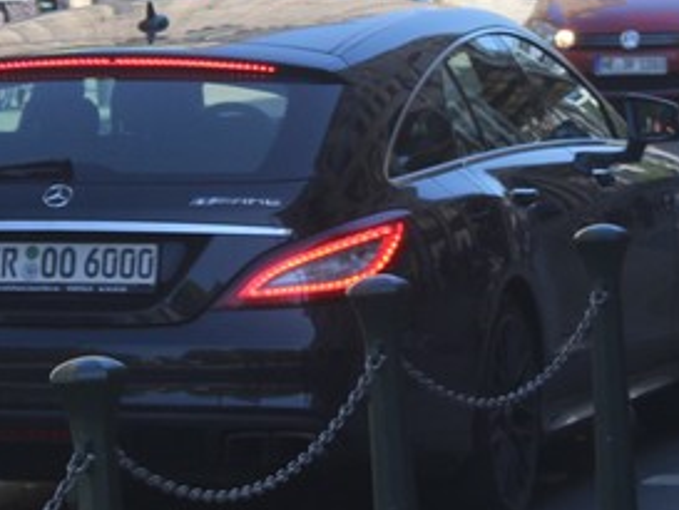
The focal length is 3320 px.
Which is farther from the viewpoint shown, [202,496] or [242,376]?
[242,376]

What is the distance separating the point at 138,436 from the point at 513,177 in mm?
1669

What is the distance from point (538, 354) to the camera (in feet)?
31.4

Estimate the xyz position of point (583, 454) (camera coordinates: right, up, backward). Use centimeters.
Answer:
(80, -66, -1093)

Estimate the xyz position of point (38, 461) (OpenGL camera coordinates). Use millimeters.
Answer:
(-799, -549, -8861)

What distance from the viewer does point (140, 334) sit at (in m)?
8.65

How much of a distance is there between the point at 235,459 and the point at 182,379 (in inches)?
10.0

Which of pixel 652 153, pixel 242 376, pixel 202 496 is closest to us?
pixel 202 496

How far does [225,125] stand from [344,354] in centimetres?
82

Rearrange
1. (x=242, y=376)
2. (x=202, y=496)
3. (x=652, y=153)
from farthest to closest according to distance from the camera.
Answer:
(x=652, y=153) → (x=242, y=376) → (x=202, y=496)

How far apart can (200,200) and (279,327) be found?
0.43 meters

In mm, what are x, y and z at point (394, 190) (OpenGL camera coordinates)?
(149, 176, -9041)

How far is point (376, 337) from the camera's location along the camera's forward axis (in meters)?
6.18

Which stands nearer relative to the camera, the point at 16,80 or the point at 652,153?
the point at 16,80

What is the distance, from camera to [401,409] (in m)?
6.14

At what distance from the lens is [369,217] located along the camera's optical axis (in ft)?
29.1

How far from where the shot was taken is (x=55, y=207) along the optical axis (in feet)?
28.9

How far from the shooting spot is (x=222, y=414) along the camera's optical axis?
859cm

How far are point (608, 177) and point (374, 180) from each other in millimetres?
1555

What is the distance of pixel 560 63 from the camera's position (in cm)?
1087

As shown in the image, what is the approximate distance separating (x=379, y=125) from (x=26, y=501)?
1795 mm

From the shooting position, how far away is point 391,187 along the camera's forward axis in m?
9.04
